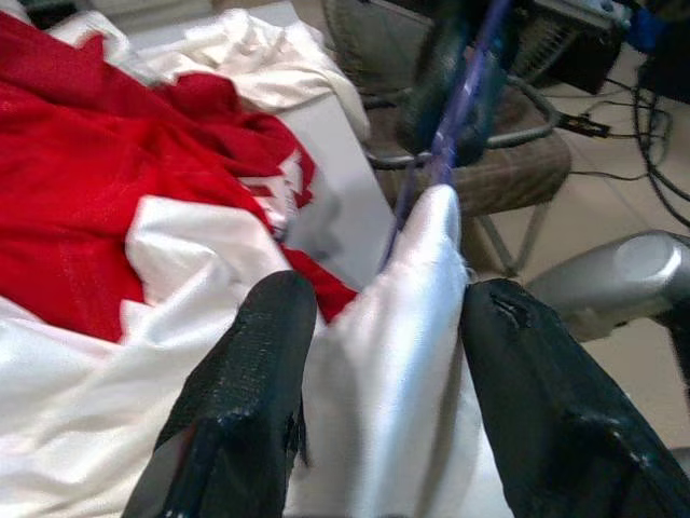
Compare the surface at column 150, row 245 with the surface at column 478, row 367: which one is closer to the camera?
A: the surface at column 150, row 245
B: the surface at column 478, row 367
B
which one is more distant the surface at column 262, row 344 or the surface at column 190, row 96
A: the surface at column 262, row 344
B: the surface at column 190, row 96
B
20 centimetres: is the cloth at pixel column 394, row 357 farther than that from the camera?
A: No
B: Yes
A
Camera distance of the surface at column 236, row 32?
A: 118.7 centimetres
B: 54.5 centimetres
B
Which is at a greater distance from the camera, the surface at column 257, row 305 or the surface at column 30, row 241?
A: the surface at column 257, row 305
B: the surface at column 30, row 241
B
Length of the straight line joining the cloth at pixel column 394, row 357 and the surface at column 190, row 96?
A: 92.0 centimetres
B: 40.6 centimetres
C: 27.0 centimetres
D: 61.1 centimetres
B
What is the direct line distance between the surface at column 30, row 241 and the surface at column 262, row 344?
A: 28.1 centimetres
B: 7.4 centimetres
C: 54.9 centimetres
D: 14.4 centimetres
A
